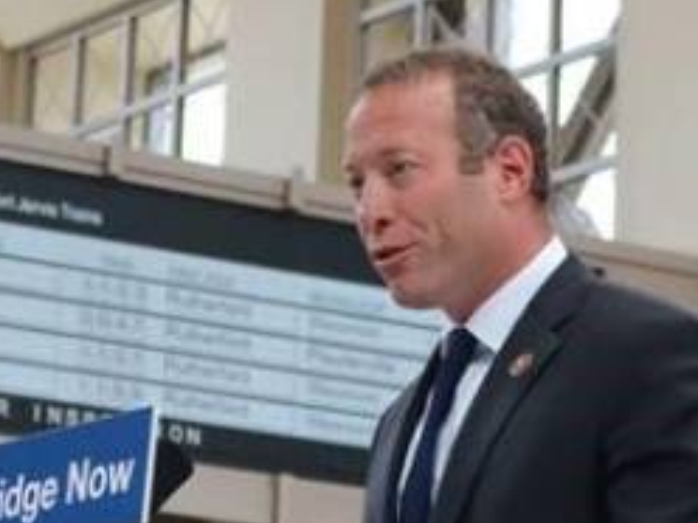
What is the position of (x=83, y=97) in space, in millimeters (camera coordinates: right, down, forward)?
(-1544, -956, 20955)

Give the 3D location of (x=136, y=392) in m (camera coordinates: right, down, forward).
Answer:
(-0.86, 0.53, 14.49)

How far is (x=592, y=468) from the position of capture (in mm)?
3588

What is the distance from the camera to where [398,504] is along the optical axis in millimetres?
3731

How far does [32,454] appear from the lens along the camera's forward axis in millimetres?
3205

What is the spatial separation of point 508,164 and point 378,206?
15 centimetres

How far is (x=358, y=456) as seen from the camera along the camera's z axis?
15082mm

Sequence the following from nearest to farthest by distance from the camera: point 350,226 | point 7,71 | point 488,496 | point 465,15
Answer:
point 488,496 < point 350,226 < point 465,15 < point 7,71

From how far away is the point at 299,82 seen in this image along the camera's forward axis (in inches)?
731

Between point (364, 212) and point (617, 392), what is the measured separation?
313mm

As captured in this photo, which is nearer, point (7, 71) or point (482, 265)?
point (482, 265)

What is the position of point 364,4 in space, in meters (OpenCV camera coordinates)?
(0.08, -1.34, 18.65)

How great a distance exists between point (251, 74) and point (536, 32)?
2057 millimetres

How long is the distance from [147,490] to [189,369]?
38.2 ft

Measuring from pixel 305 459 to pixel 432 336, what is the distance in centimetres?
81

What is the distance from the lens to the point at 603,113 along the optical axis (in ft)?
55.6

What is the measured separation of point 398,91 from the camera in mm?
3643

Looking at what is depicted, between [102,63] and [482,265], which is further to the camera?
[102,63]

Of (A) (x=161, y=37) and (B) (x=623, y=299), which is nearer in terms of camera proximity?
(B) (x=623, y=299)

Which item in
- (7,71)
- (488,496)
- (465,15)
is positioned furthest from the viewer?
(7,71)

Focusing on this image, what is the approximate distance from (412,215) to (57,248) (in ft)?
36.1

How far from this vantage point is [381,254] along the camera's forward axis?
362 centimetres

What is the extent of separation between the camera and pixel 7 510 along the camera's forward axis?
3.24 m
